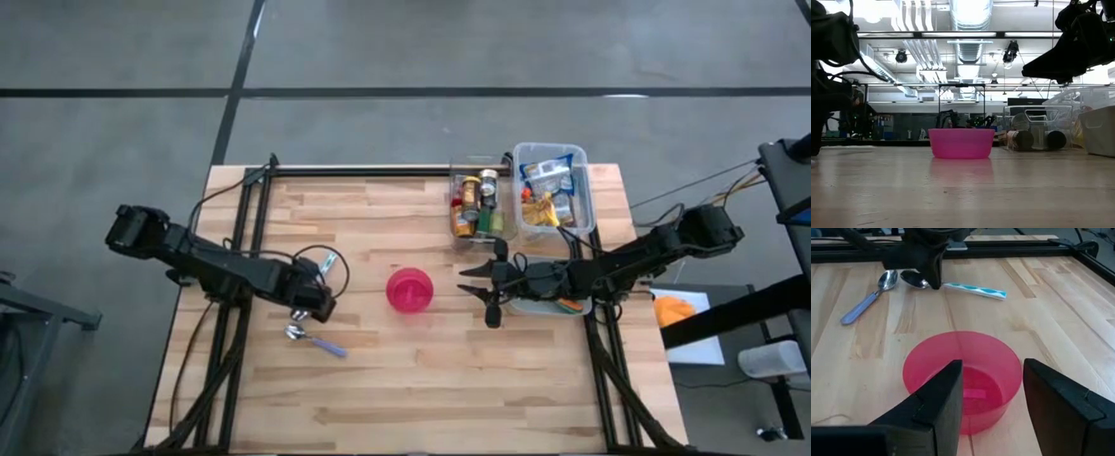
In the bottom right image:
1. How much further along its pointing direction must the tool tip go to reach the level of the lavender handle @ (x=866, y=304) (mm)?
The lavender handle @ (x=866, y=304) is 309 millimetres ahead.
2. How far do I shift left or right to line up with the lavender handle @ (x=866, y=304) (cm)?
Maybe 18.8 centimetres to the left.
